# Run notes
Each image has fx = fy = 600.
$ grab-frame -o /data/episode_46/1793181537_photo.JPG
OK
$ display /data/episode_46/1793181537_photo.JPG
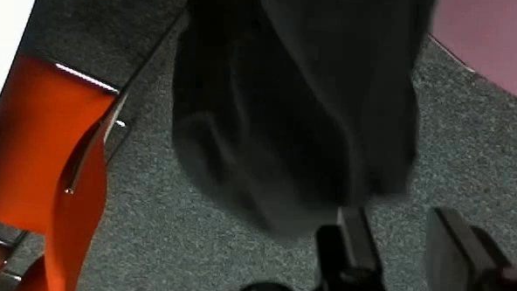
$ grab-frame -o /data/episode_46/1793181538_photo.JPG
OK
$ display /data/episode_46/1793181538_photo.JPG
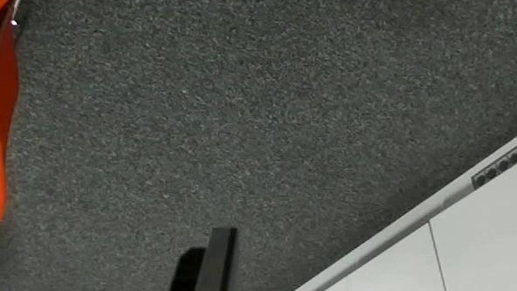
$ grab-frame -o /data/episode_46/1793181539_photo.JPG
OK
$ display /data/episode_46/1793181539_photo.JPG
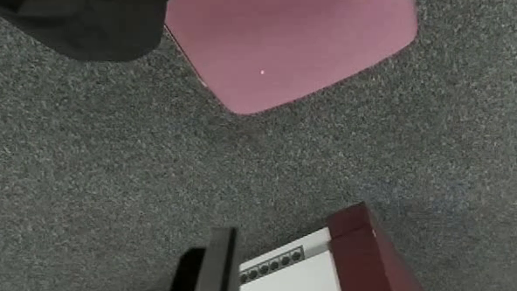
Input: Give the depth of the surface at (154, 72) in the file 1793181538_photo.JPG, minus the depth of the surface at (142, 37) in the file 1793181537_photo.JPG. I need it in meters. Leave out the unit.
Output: 0.35
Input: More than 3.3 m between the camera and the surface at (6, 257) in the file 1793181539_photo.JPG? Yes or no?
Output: no
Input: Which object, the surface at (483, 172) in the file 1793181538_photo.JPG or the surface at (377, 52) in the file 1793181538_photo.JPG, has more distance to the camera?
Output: surface at (483, 172) in the file 1793181538_photo.JPG
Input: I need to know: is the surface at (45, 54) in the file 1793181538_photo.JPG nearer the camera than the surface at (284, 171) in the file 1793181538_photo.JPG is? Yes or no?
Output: yes
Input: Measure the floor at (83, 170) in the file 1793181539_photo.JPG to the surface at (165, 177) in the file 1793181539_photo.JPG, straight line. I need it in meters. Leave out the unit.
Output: 0.26
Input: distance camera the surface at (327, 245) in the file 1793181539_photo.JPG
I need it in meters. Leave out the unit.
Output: 2.23
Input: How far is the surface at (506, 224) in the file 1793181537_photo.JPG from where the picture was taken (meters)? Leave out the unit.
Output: 1.59
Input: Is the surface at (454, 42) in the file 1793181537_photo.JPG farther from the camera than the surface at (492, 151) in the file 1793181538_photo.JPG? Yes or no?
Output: no
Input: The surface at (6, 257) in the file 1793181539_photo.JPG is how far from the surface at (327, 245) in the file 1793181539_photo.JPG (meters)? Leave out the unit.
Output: 1.19
